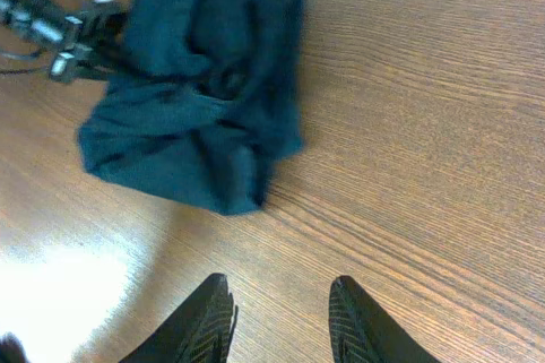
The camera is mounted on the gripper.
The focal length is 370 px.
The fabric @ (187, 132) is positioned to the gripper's left.
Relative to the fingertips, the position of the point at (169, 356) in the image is lower.
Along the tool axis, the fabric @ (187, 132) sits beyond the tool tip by 0.32 m.
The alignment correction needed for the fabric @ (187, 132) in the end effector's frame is 0.11 m left and 0.08 m down.
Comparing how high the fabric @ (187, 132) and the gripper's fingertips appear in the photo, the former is higher.
